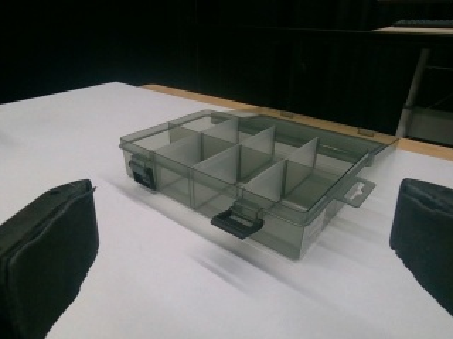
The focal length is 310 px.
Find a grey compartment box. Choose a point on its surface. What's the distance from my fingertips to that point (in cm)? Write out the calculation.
Where the fingertips would meet: pixel (238, 187), depth ≈ 11.2 cm
Grey compartment box: pixel (262, 187), depth ≈ 23.8 cm
Ahead = object depth - fingertip depth = 23.8 - 11.2 = 12.6 cm
Right of the fingertips ≈ 2.8 cm
Down from the fingertips ≈ 0.7 cm
Straight-line distance = √(ahead² + right² + down²) = √(12.6² + 2.8² + 0.7²) = 12.9 cm
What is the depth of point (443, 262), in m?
0.072
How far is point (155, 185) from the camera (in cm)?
28.2
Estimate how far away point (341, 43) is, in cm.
104.4
